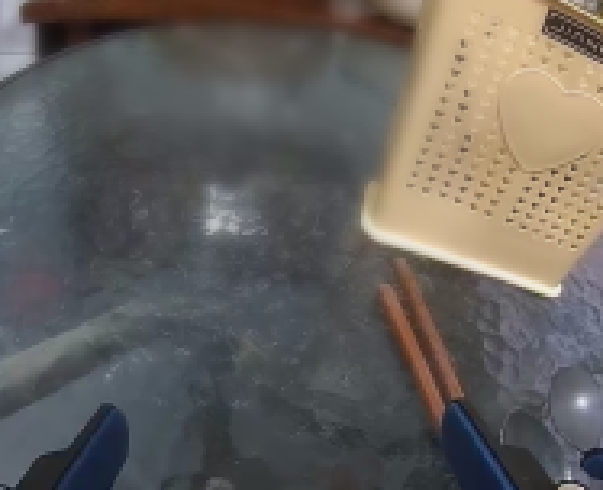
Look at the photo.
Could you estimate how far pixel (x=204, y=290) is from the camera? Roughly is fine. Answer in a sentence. Its depth is about 0.20m.
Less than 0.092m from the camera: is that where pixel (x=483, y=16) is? No
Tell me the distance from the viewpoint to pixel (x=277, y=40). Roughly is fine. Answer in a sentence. Its depth is about 0.52m.
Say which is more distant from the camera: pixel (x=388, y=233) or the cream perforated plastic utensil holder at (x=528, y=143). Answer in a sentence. My answer is pixel (x=388, y=233).
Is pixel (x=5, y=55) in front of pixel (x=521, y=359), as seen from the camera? No
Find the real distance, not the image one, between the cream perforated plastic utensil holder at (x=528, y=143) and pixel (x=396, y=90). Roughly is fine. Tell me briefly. Close to 0.30m.
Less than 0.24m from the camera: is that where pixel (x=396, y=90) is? No
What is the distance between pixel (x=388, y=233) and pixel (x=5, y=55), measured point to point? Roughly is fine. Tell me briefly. About 0.86m, straight-line.
